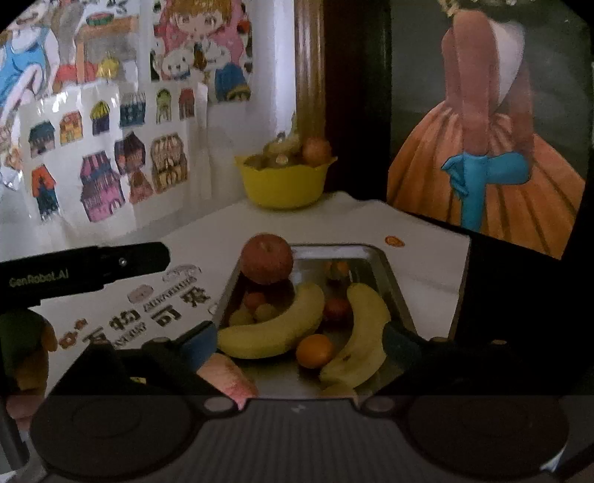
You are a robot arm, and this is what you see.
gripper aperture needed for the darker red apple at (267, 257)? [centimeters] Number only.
6.6
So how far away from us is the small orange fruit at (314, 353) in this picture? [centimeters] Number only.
22.8
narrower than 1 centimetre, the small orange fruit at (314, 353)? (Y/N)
N.
